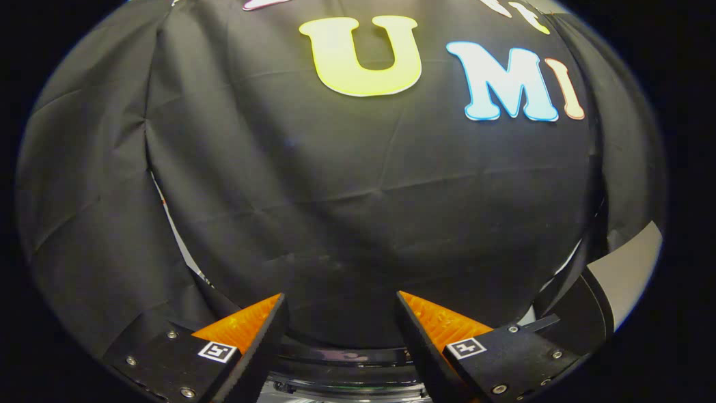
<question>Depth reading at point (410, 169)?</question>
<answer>Close to 56.4 cm.</answer>
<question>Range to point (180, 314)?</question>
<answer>Approximately 39.0 cm.</answer>
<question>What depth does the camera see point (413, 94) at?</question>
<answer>It's about 51.3 cm away.</answer>
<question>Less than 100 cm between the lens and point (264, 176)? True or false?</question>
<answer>True.</answer>
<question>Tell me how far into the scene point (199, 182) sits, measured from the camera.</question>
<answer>Looks like 46.0 cm.</answer>
